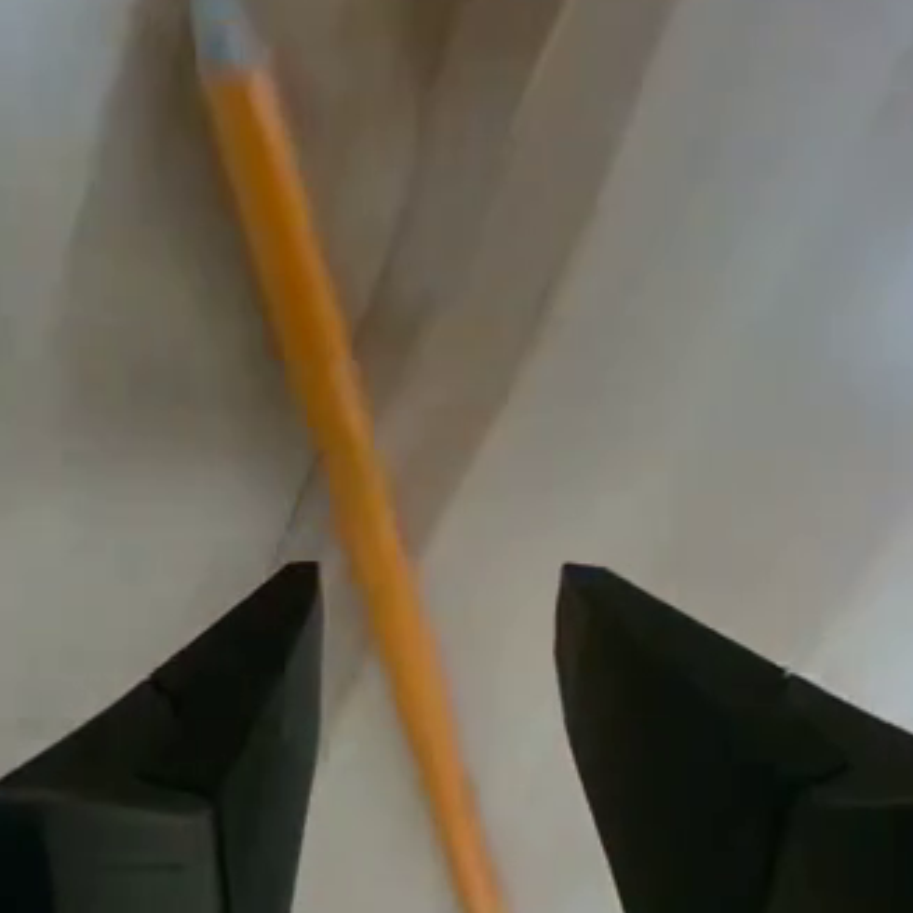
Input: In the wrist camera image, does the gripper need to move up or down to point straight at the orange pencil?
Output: Up.
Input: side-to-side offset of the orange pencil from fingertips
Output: 19 mm left.
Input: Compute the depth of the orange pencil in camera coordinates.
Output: 110 mm.
